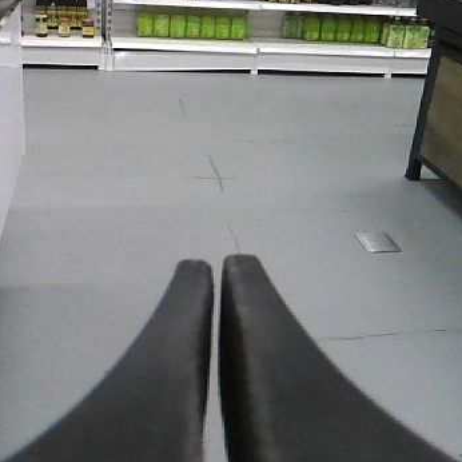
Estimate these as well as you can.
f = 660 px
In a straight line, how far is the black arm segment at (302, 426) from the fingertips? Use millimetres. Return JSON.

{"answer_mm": 54}

